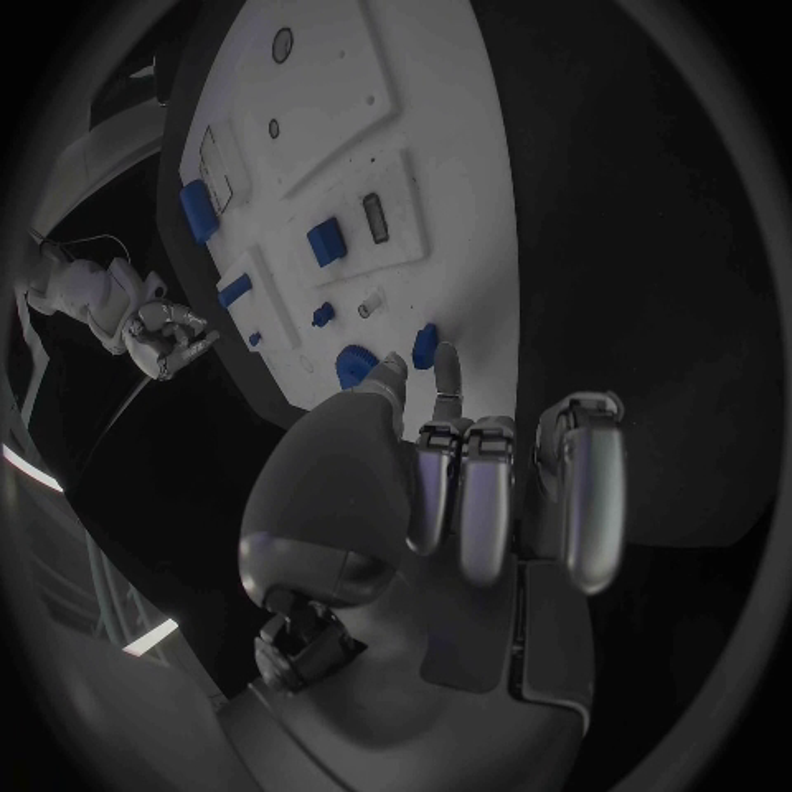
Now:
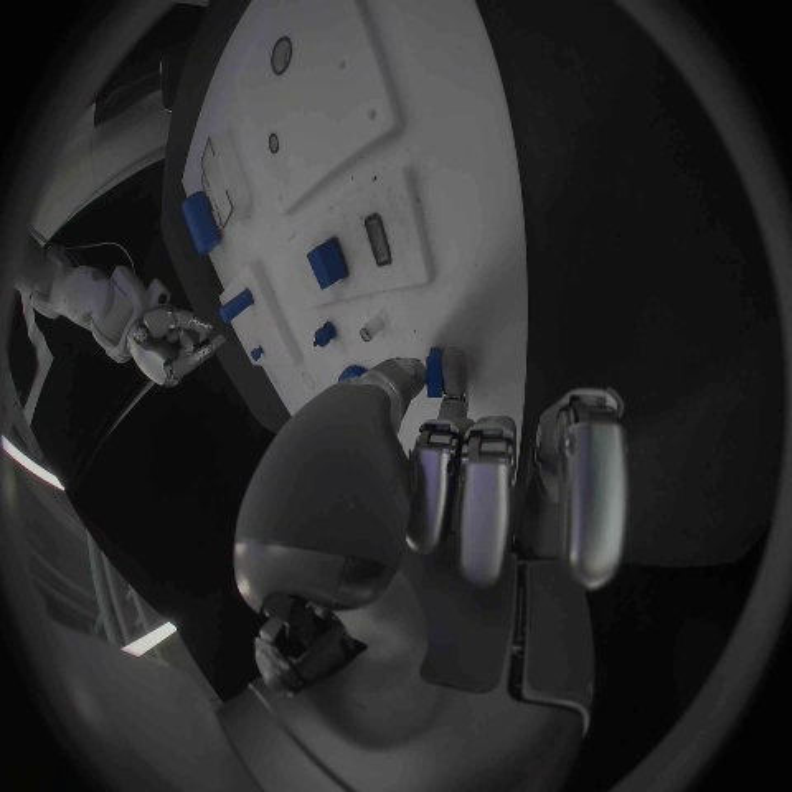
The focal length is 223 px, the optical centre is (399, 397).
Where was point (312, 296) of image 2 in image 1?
[311, 276]
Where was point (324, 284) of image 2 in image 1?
[323, 263]
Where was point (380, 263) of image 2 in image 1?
[377, 240]
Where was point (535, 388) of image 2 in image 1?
[529, 362]
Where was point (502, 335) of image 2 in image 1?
[496, 309]
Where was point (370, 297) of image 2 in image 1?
[368, 276]
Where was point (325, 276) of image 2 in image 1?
[325, 254]
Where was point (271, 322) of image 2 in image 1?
[269, 306]
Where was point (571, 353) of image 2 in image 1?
[563, 326]
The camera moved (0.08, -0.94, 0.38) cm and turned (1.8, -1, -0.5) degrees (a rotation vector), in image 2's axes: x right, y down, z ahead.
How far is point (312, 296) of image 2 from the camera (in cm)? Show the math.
Match in image 1: (311, 276)
Lens distortion: too large to triangulate
Depth ≈ 16.6 cm
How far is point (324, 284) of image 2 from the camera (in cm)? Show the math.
Match in image 1: (323, 263)
Lens distortion: too large to triangulate
Depth ≈ 12.8 cm
